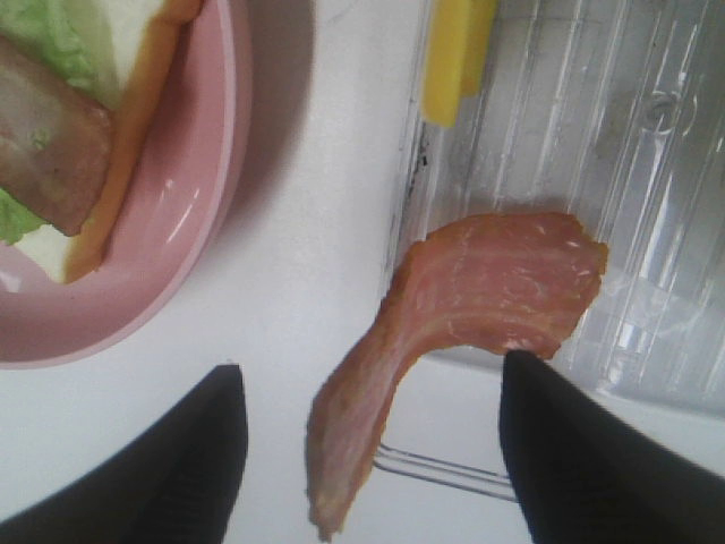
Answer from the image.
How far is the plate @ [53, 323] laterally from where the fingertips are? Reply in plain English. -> With respect to the gripper tips, the lateral displacement of the plate @ [53, 323] is 10.8 centimetres left.
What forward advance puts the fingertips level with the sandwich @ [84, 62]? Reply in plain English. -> Along the gripper's pointing direction, the sandwich lies ahead of the fingertips by 6.5 centimetres.
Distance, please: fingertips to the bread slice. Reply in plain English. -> From the end effector fingertips to the bread slice it is 11.6 centimetres.
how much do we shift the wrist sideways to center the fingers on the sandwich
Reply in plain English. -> The horizontal offset in the image from the tool tip to the sandwich is 7.5 centimetres left.
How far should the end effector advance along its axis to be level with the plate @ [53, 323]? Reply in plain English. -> Depth-wise, along the approach, the plate @ [53, 323] lies in front of the fingers by 8.2 centimetres.
